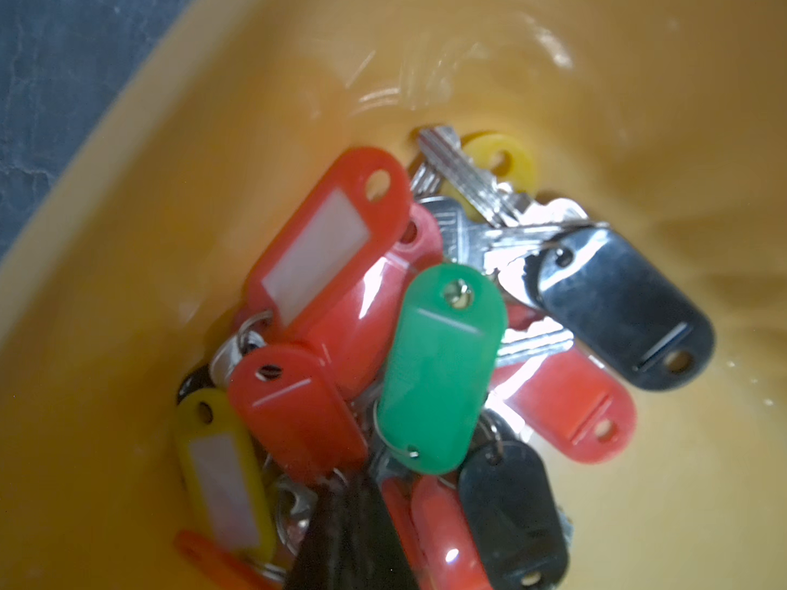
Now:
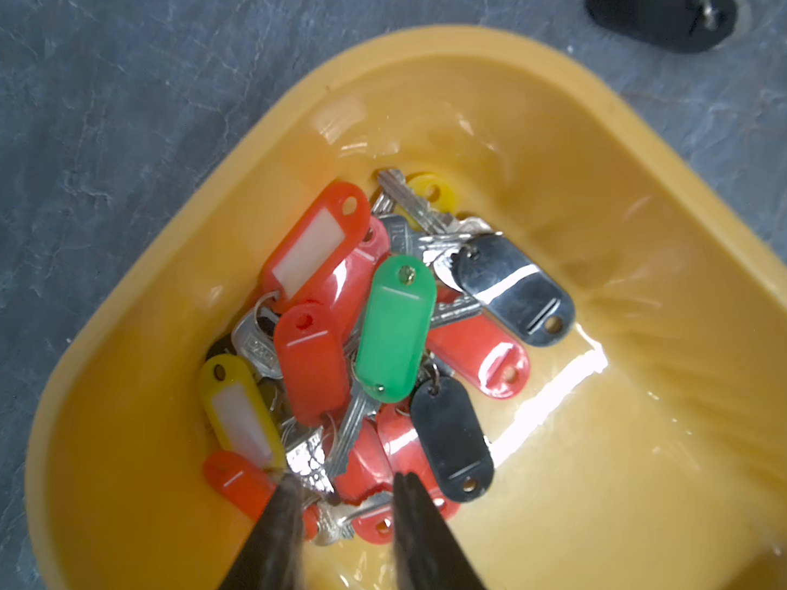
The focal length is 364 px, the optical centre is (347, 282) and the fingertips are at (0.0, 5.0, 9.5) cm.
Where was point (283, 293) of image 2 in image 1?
[277, 315]
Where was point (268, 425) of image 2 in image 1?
[258, 492]
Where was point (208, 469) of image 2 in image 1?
[179, 544]
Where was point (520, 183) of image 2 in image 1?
[644, 149]
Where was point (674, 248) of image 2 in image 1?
out of view
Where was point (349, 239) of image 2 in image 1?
[377, 238]
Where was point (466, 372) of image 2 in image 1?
[541, 426]
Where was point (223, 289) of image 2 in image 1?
[200, 302]
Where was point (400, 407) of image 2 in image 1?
[444, 477]
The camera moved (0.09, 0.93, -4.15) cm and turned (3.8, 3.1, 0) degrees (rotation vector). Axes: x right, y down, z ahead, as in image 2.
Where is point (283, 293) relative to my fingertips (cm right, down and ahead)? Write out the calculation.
In image 1: (277, 315)
Lens distortion: small
Without the rotation = (277, 315) rotated by (-3.8, -3.1, 0) degrees = (256, 340)
Disparity in y = 340 − 293 = 47 px
Pixels from centre = 340 − 282 = 58 px
Depth = (focal length × move down − pixels from centre × move ahead) / disparity = (364 × 0.93 − 58 × (-4.15)) / 47 = (338.52 − (-240.7)) / 47 = 579.22 / 47 = 12.3 cm
Right of the camera = (x − centre x) × depth / focal length = (283 − 347) × 12.3 / 364 = -2.2 cm
Down from the camera = (y − centre y) × depth / focal length = (293 − 282) × 12.3 / 364 = 0.4 cm
Offset = (right, down, depth) − fingertips = (-2.2, 0.4, 12.3) − (0.0, 5.0, 9.5) = (-2.2, -4.6, 2.8) cm
Between the fingers? no
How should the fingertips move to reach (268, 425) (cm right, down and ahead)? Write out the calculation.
In image 1: (258, 492)
Lens distortion: small
Without the rotation = (258, 492) rotated by (-3.8, -3.1, 0) degrees = (233, 529)
Disparity in y = 529 − 425 = 104 px
Pixels from centre = 529 − 282 = 247 px
Depth = (focal length × move down − pixels from centre × move ahead) / disparity = (364 × 0.93 − 247 × (-4.15)) / 104 = (338.52 − (-1025.05)) / 104 = 1363.57 / 104 = 13.1 cm
Right of the camera ≈ -2.9 cm
Down from the camera ≈ 4.8 cm
Offset = (right, down, depth) − fingertips = (-2.9, 4.8, 13.1) − (0.0, 5.0, 9.5) = (-2.9, -0.2, 3.6) cm
Between the fingers? no
